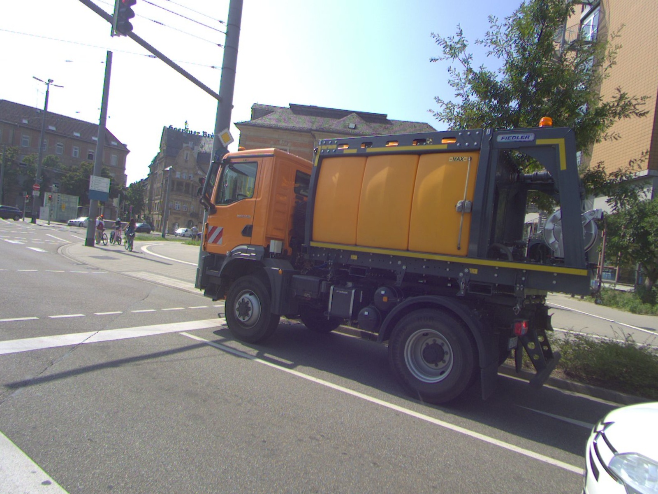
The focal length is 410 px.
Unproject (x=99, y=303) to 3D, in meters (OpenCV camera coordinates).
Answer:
(-4.42, 1.05, 7.93)

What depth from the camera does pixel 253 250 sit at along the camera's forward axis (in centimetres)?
634

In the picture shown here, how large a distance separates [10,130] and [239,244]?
89402 mm

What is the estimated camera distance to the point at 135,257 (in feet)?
62.9

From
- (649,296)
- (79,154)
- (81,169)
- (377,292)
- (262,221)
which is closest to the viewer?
(377,292)

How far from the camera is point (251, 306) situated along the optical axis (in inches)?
247

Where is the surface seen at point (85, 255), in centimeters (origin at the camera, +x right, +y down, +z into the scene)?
(-1067, 34, 1813)

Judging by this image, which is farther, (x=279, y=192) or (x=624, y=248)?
(x=624, y=248)

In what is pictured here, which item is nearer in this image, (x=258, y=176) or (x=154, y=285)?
(x=258, y=176)

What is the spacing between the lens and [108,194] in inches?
920

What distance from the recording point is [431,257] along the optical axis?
4.69 m

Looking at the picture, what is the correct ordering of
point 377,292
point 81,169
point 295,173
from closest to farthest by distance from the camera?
point 377,292 → point 295,173 → point 81,169

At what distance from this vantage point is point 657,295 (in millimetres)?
19843

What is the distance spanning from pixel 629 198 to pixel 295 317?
5600 mm

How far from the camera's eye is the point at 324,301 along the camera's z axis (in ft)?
20.0

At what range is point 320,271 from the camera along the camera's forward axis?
675 centimetres

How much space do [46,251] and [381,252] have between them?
18.1 metres

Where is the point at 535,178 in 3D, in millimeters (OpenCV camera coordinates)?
(2919, -929, 5691)

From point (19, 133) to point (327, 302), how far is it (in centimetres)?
9089

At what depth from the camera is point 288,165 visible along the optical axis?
667cm

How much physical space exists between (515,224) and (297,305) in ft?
11.8

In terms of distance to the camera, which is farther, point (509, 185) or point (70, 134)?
point (70, 134)

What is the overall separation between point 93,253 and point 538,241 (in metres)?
19.2
